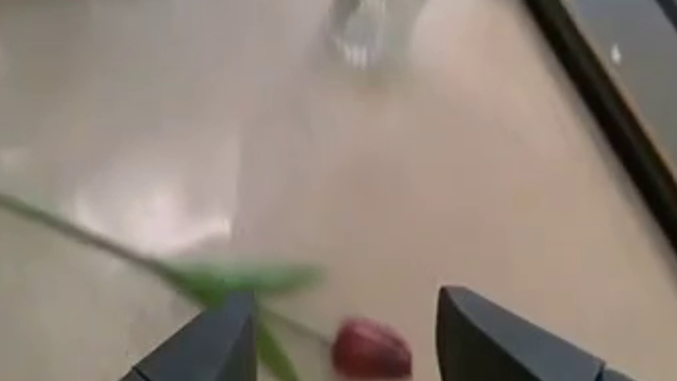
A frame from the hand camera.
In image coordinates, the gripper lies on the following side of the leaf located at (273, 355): right.
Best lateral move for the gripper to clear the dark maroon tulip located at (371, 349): left.
